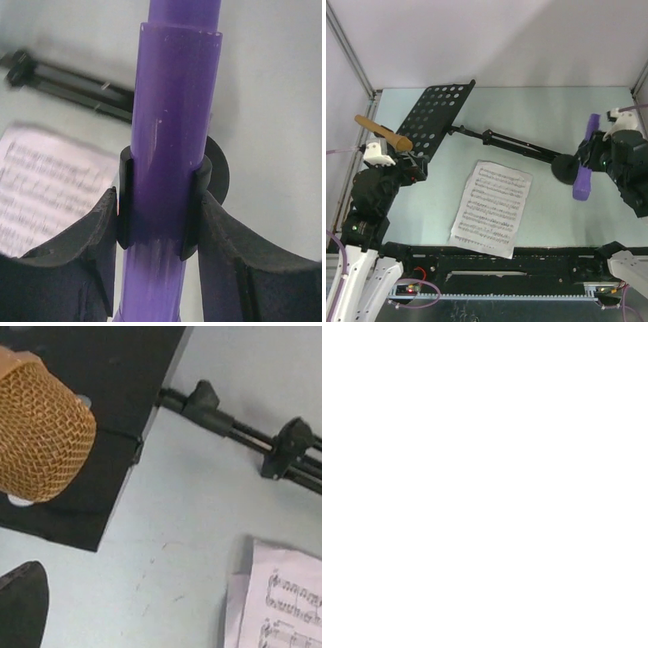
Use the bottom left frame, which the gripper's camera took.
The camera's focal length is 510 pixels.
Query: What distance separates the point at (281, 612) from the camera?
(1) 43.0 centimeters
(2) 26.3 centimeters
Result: 1
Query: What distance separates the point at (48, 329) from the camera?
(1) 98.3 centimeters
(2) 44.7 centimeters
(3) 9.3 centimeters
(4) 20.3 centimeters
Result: 2
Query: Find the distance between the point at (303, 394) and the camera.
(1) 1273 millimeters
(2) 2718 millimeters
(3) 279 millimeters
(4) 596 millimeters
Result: 4
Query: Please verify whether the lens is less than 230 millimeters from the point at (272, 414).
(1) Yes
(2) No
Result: 2
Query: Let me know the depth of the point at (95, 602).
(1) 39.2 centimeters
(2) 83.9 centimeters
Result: 1
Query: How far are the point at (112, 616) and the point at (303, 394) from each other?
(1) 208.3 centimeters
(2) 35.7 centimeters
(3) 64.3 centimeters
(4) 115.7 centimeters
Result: 2
